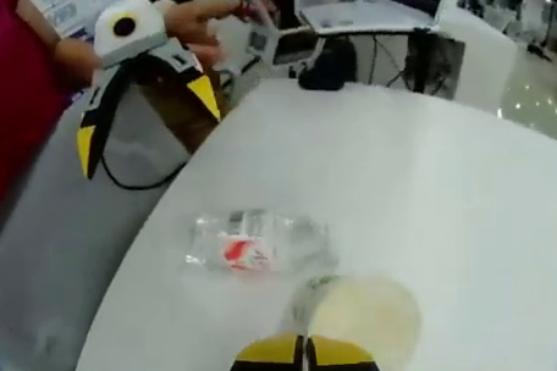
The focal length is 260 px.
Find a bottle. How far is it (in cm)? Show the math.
Location: (255, 239)
Endpoints: (259, 209), (259, 271)
Size in the image = 271 - 209 = 62 px
True size ≈ 5.9 cm
Distance = focal length · true size / size in the image = 260 · 5.9 / 62 = 24.7 cm
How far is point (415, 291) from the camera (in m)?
0.236
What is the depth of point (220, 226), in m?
0.237
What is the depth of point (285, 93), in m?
0.478
